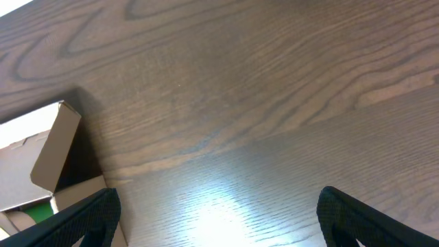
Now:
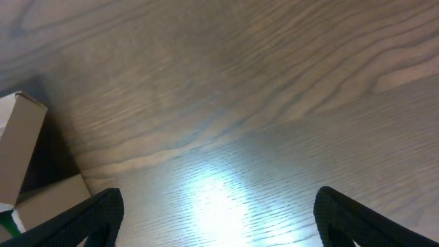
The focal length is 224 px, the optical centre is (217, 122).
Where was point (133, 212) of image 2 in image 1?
[147, 212]
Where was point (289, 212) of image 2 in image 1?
[287, 213]
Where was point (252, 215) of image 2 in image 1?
[255, 216]
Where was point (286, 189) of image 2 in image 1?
[285, 191]
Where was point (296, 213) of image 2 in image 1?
[294, 214]
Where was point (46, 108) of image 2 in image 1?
[80, 116]
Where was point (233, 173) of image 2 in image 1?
[238, 177]
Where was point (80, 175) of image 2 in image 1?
[102, 177]
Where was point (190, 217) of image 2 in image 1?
[198, 218]
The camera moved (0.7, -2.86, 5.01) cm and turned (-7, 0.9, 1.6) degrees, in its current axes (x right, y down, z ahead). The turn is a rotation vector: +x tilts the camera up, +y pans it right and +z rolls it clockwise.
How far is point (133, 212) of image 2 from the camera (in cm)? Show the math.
In image 1: (147, 212)
Lens distortion: small
With the camera's turn undone = (147, 212) rotated by (7, -0.9, -1.6) degrees = (148, 184)
Parallax in y = 184 - 212 = -28 px
Pixels from centre = 184 - 122 = 62 px
Depth = (focal length * move down - pixels from centre * move ahead) / parallax = (224 * (-2.86) - 62 * 5.01) / (-28) = (-640.64 - 310.62) / (-28) = -951.26 / (-28) = 34.0 cm
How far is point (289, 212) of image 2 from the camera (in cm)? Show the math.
In image 1: (287, 213)
Lens distortion: small
With the camera's turn undone = (287, 213) rotated by (7, -0.9, -1.6) degrees = (282, 180)
Parallax in y = 180 - 212 = -32 px
Pixels from centre = 180 - 122 = 58 px
Depth = (focal length * move down - pixels from centre * move ahead) / parallax = (224 * (-2.86) - 58 * 5.01) / (-32) = (-640.64 - 290.58) / (-32) = -931.22 / (-32) = 29.1 cm
